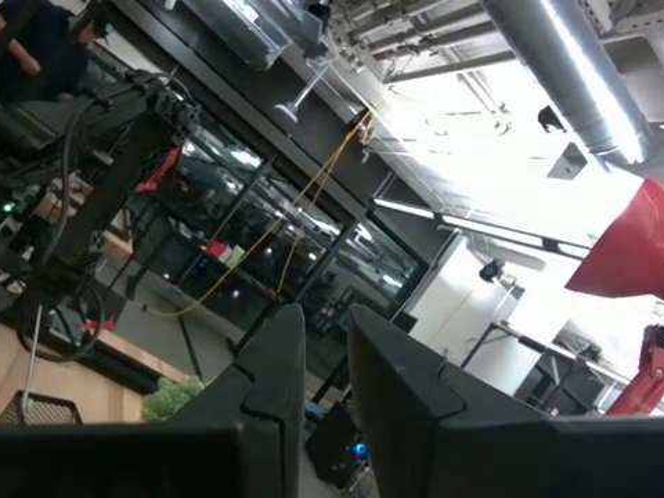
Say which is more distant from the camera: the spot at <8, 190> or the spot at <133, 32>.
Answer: spot at <133, 32>
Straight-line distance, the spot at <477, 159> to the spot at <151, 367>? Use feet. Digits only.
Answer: 12.5
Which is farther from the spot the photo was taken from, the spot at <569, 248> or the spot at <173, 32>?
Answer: spot at <173, 32>
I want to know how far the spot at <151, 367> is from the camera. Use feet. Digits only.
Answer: 2.5
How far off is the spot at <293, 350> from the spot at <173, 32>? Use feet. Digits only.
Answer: 15.7
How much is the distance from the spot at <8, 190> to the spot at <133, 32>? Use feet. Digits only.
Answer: 14.3
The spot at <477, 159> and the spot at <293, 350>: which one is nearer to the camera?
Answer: spot at <293, 350>
